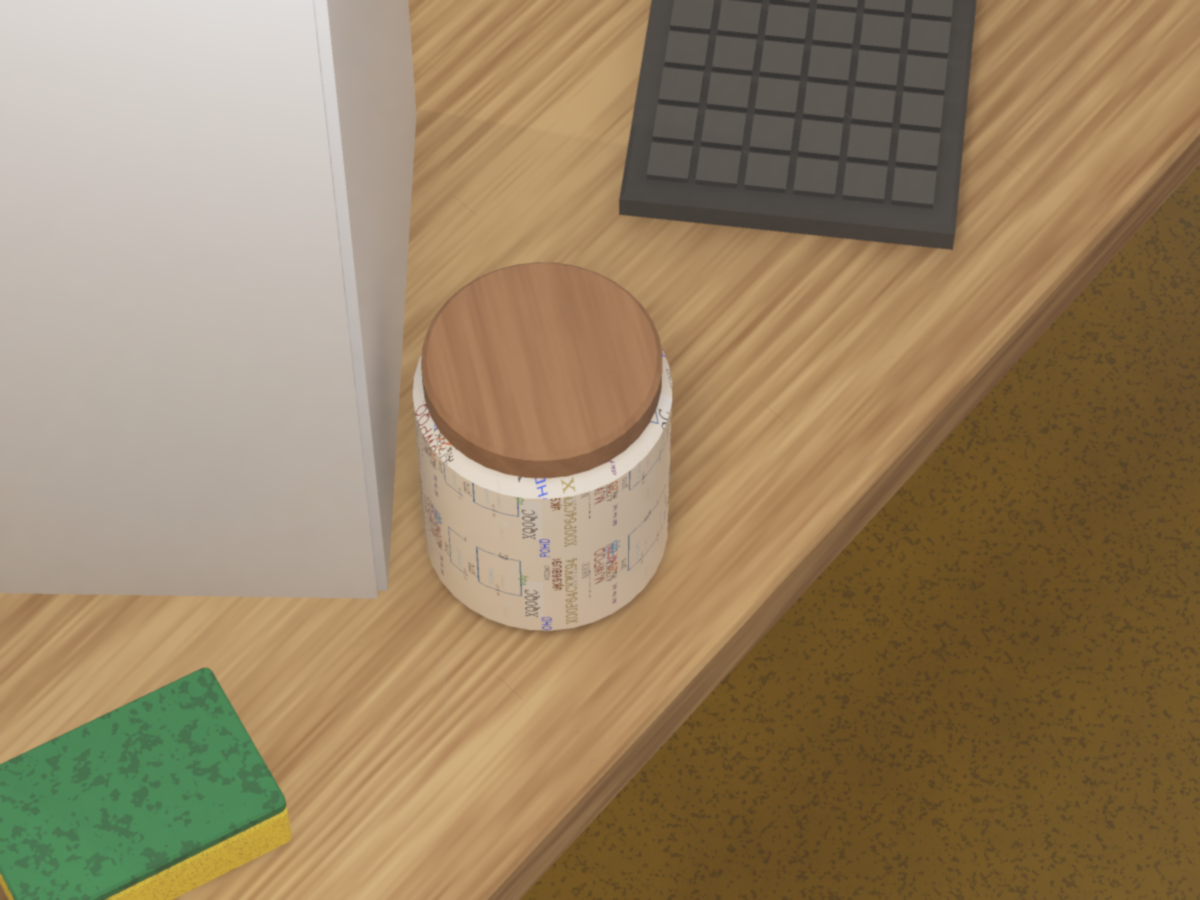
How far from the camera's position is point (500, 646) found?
1.19m

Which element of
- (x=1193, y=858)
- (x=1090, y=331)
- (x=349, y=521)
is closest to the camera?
(x=349, y=521)

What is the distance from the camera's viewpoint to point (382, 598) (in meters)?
1.20

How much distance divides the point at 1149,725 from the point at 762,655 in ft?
0.73

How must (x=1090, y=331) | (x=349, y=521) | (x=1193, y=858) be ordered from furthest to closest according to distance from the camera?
(x=1090, y=331), (x=1193, y=858), (x=349, y=521)

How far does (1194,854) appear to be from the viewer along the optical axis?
72.17 inches

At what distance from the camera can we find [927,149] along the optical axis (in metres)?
1.29

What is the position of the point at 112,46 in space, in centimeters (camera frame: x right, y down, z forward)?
(-13.9, -11.5, 94.8)

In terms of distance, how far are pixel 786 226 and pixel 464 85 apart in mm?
147

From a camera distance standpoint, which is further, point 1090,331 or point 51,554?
point 1090,331

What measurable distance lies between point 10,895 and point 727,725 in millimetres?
807

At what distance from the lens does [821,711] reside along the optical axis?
1882 millimetres

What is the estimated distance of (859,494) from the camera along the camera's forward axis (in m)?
1.23

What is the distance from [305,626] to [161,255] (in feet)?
0.68

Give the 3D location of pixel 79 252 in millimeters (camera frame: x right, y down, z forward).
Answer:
(-161, -61, 1031)

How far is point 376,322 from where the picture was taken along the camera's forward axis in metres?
1.13

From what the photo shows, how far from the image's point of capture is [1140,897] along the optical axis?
1819 millimetres

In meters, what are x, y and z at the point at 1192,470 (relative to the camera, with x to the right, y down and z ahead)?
(0.351, 0.012, 1.971)

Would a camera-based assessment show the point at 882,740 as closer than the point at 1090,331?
Yes

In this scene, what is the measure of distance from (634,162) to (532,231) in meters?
0.05

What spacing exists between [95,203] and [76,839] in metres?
0.23

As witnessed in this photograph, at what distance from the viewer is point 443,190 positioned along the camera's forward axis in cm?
130.5
